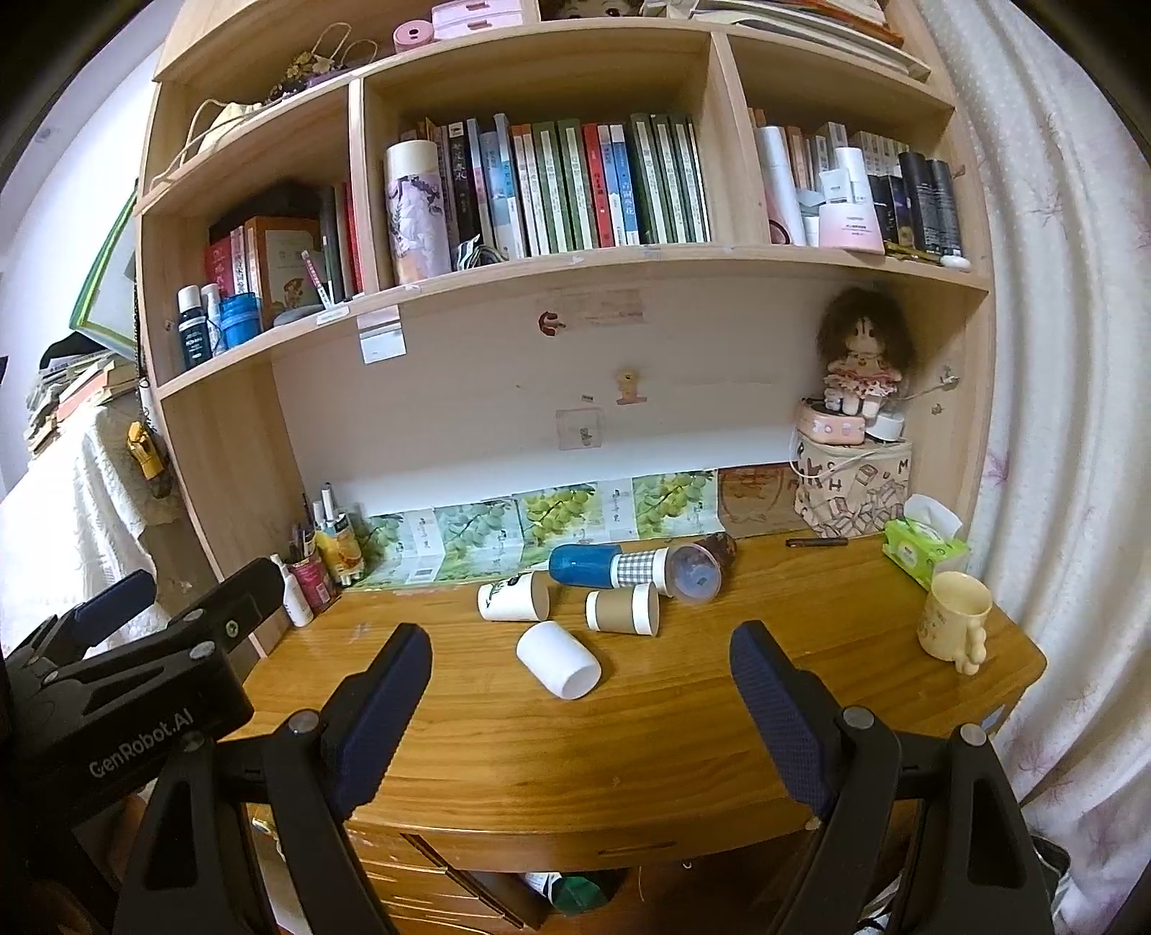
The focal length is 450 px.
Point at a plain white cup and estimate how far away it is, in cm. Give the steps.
Location: (549, 651)
Edges: (538, 680), (578, 641)
Size in the image = √((578 − 538)² + (680 − 641)²) = 56 px
Physical size ≈ 6.3 cm
Distance from the camera = focal length × physical size / size in the image = 450 × 6.3 / 56 = 50.6 cm
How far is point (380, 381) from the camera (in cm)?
68.9
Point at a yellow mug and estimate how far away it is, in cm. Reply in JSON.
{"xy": [957, 621], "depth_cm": 36.1}
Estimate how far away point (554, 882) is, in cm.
61.4
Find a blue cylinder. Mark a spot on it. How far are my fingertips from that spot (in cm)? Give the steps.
Where the fingertips would meet: pixel (586, 629), depth ≈ 12.9 cm
Blue cylinder: pixel (585, 566), depth ≈ 64.8 cm
Ahead = object depth − fingertip depth = 64.8 − 12.9 = 51.9 cm
Right of the fingertips ≈ 0.3 cm
Down from the fingertips ≈ 5.0 cm
Distance = √(ahead² + right² + down²) = √(51.9² + 0.3² + 5.0²) = 52.1 cm
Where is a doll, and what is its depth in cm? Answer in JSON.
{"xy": [865, 342], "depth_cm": 58.4}
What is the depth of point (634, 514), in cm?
80.4
